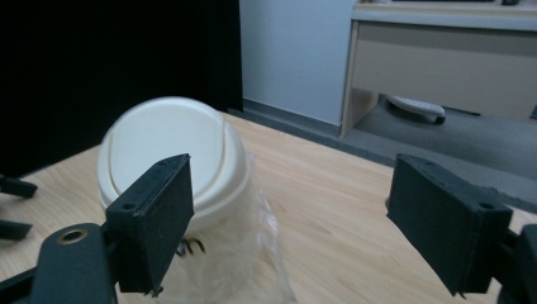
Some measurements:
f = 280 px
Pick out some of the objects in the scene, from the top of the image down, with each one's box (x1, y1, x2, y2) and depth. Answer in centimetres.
white desk: [342, 0, 537, 133]; 114.3 cm
white plastic canister: [98, 98, 256, 303]; 23.5 cm

